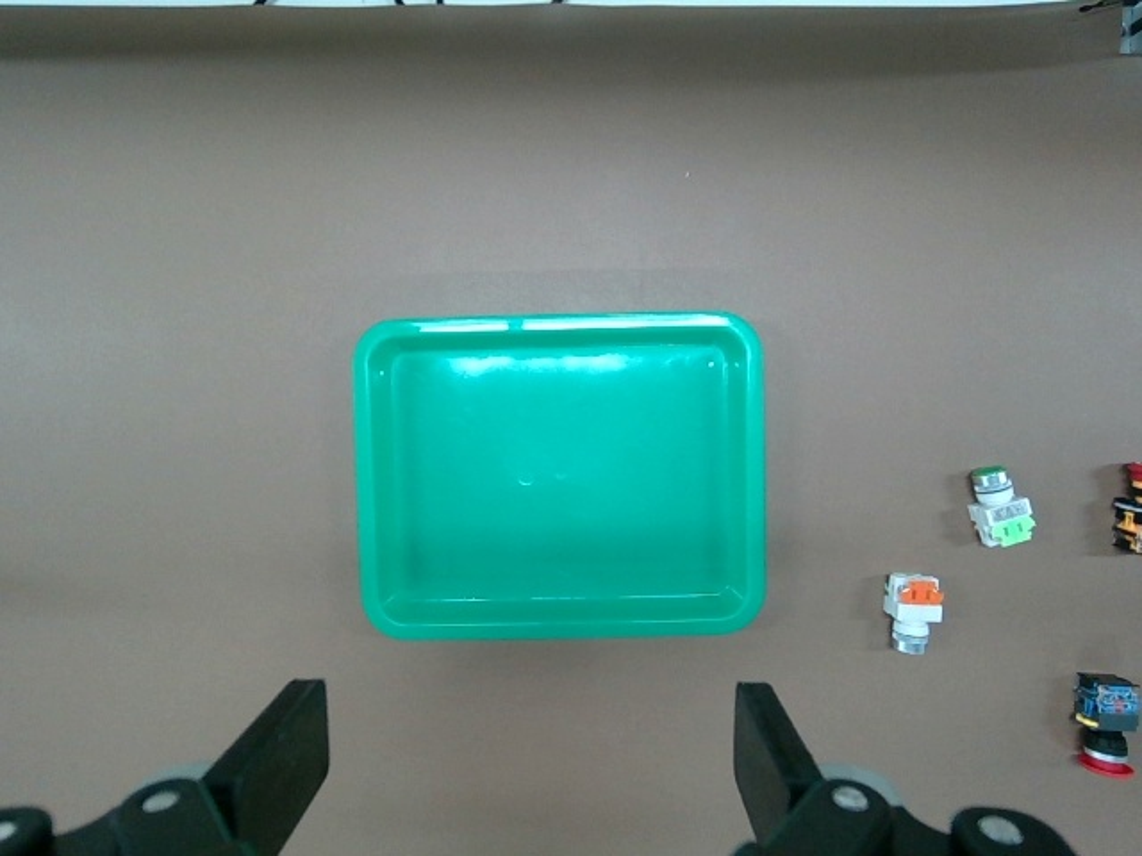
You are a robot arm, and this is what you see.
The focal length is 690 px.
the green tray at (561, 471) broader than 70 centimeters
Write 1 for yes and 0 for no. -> 0
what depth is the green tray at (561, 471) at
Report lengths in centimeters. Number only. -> 59.0
